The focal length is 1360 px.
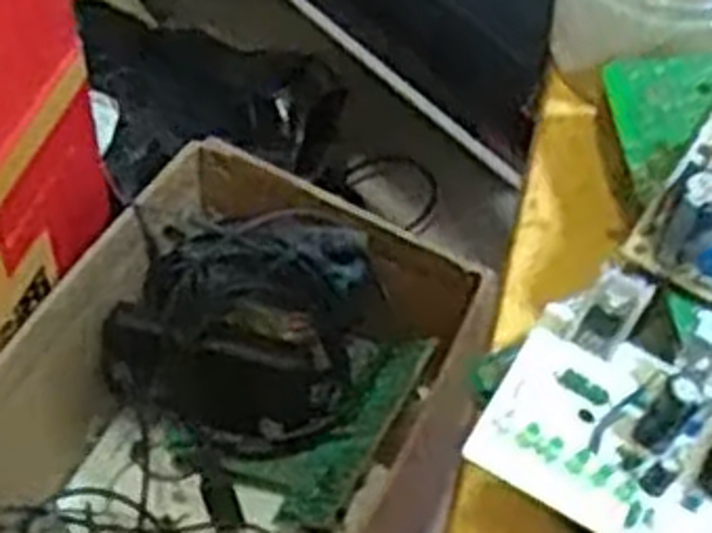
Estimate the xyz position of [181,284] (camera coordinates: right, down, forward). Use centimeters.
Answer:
(-12.4, 1.3, 96.0)

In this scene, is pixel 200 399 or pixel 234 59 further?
pixel 234 59

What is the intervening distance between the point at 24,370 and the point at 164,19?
1.552ft

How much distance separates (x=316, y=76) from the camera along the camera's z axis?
115.2 centimetres

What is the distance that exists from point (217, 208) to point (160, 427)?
167 mm

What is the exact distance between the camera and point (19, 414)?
2.993 ft

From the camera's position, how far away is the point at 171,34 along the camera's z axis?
126.7 centimetres

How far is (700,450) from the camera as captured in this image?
1.354 ft

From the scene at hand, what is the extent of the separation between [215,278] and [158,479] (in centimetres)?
16.1

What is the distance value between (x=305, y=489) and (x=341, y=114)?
0.37 m

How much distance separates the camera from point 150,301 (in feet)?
3.16

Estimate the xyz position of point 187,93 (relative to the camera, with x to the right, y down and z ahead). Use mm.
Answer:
(-150, -154, 1215)

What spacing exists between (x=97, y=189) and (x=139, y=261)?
0.381ft

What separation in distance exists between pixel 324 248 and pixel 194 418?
16.0cm

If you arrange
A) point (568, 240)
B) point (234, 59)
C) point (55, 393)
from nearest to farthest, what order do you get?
point (568, 240) → point (55, 393) → point (234, 59)

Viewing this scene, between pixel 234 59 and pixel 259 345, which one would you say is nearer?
pixel 259 345

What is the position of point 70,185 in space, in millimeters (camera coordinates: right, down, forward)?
(-215, -61, 1017)

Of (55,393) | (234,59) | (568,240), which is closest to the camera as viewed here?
(568,240)

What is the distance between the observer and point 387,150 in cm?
120.3

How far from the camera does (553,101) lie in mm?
548

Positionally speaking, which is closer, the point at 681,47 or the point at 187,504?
the point at 681,47

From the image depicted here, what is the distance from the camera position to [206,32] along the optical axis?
126.6cm

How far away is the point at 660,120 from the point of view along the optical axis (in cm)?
50.0
